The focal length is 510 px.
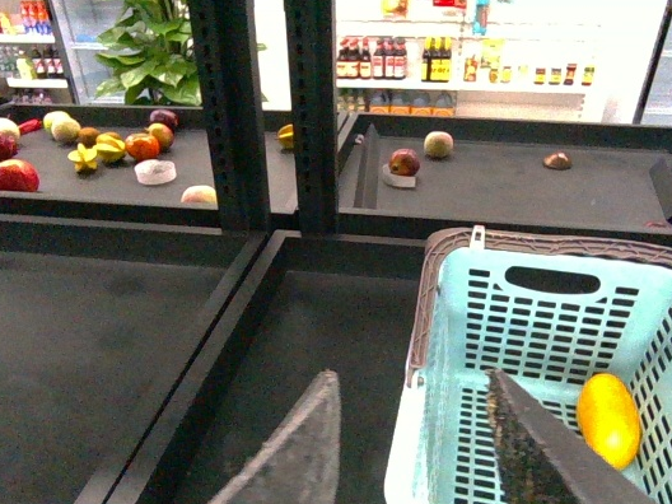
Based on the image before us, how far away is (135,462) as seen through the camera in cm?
49.6

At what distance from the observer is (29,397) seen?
664 mm

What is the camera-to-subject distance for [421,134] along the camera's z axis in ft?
5.296

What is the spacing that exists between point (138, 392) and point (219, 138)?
1.364ft

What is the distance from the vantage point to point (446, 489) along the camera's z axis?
1.708 ft

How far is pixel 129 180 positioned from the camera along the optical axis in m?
1.325

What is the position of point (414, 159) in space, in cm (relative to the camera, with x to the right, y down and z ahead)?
(19.8, -23.2, 128.9)

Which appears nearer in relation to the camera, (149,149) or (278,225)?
(278,225)

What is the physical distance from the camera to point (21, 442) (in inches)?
23.56

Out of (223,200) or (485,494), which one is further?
(223,200)

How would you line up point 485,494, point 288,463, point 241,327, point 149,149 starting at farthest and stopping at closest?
point 149,149, point 241,327, point 485,494, point 288,463

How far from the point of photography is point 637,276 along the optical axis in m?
0.550

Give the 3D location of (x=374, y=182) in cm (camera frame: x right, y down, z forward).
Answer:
(9.8, -17.3, 128.1)

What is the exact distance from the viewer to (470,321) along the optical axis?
62.5 cm

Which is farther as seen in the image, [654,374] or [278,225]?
[278,225]

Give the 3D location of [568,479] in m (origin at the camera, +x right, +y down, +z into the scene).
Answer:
(0.033, 0.032, 0.068)

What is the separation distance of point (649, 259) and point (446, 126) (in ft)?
4.253

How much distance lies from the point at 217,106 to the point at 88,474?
1.800 feet

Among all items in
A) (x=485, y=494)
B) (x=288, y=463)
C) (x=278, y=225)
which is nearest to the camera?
(x=288, y=463)

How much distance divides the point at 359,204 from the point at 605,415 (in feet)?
2.374

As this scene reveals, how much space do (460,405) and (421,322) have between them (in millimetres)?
267

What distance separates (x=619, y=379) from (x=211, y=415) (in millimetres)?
485

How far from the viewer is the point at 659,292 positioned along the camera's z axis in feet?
1.781
